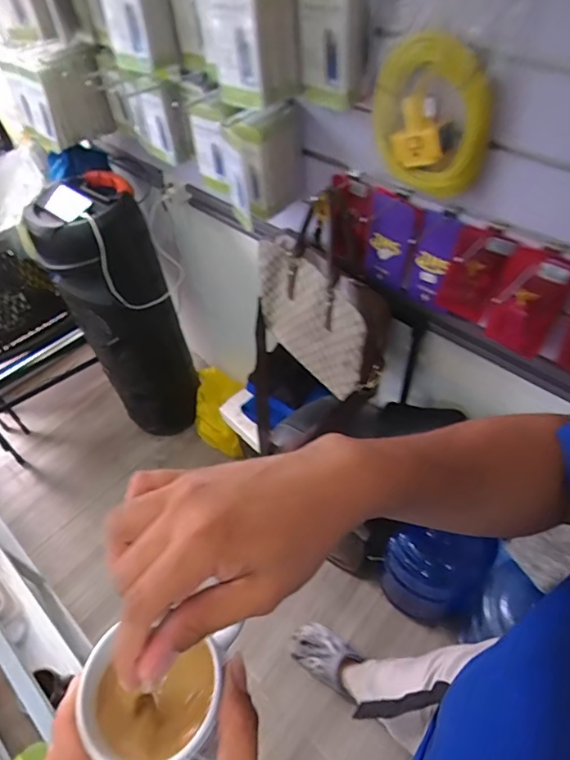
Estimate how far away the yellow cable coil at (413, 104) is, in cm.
62.6
